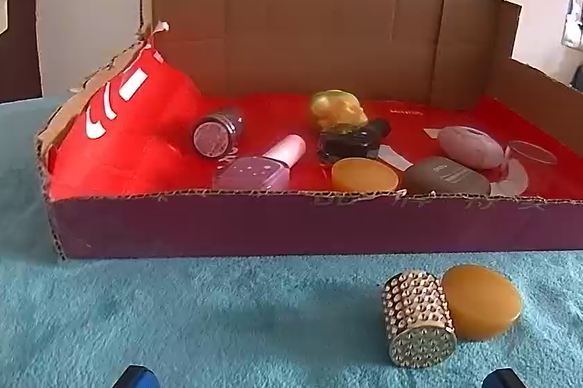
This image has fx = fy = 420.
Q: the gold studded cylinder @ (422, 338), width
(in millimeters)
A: 23 mm
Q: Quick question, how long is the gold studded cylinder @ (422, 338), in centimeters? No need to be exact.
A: 4 cm
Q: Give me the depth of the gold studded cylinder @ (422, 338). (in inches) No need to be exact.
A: 6 in
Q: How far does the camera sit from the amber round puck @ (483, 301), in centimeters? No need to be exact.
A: 16 cm
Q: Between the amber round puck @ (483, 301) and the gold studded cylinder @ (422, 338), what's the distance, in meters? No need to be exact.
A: 0.04 m
